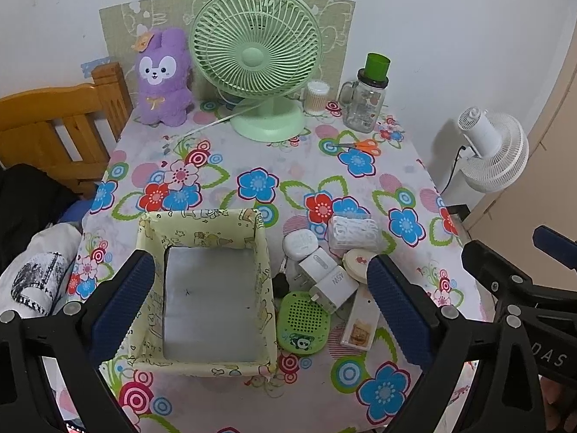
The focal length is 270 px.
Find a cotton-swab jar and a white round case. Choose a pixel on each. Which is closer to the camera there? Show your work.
Cotton-swab jar: pixel (317, 97), depth ≈ 60.0 cm
White round case: pixel (300, 243), depth ≈ 38.7 cm
Depths: 38.7 < 60.0
Answer: white round case
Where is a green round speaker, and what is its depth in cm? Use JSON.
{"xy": [302, 321], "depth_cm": 32.3}
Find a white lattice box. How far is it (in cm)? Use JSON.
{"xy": [354, 232], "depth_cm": 40.3}
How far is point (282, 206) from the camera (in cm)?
45.8
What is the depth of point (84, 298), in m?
0.320
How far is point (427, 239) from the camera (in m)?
0.411
